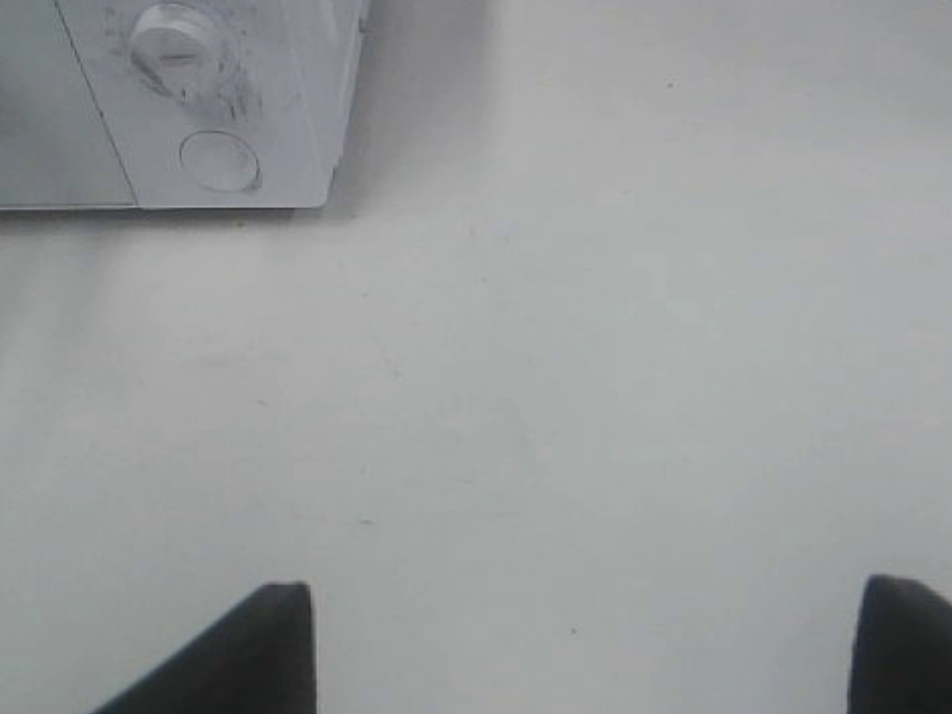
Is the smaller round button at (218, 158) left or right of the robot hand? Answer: Left, no doubt.
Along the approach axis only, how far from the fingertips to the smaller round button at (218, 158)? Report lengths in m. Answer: About 0.391 meters.
